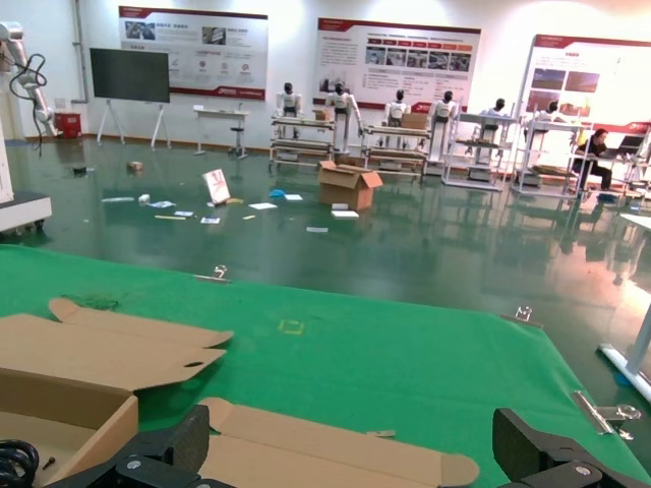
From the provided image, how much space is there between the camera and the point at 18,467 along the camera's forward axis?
34.8 cm

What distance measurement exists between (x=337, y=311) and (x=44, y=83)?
3.073 m

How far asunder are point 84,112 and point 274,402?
7.382 m

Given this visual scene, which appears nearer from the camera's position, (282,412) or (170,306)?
(282,412)

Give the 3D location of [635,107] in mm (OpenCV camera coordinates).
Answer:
(3934, -1786, 5039)

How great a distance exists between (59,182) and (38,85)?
6.988 feet

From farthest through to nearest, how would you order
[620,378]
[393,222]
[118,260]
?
[393,222] > [118,260] > [620,378]

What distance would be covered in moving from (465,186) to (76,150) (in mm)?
6036

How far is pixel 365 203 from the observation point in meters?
4.508

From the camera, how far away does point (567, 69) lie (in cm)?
508.1

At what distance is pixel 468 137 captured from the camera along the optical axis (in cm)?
562.8

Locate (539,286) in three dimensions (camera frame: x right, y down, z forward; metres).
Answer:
(1.543, 0.287, 2.884)

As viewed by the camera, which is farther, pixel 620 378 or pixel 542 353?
pixel 620 378

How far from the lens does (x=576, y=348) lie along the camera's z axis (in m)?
2.155

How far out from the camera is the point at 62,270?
79.0 centimetres

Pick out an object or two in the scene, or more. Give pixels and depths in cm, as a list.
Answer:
- lid [306, 447]: 42.3 cm

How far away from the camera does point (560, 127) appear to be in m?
5.210

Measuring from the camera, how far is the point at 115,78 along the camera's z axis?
19.991ft
